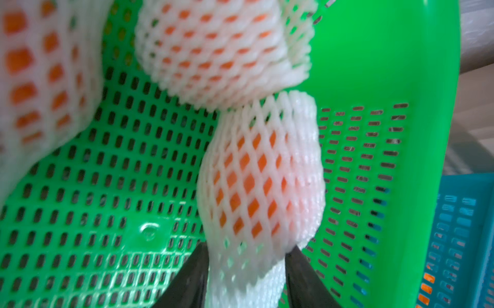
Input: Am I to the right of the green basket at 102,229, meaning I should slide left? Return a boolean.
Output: True
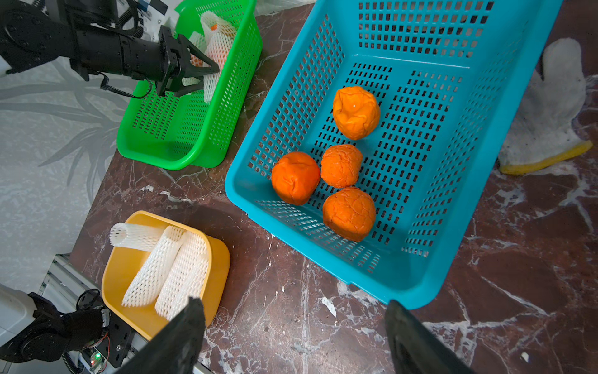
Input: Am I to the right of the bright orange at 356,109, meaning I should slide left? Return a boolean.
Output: False
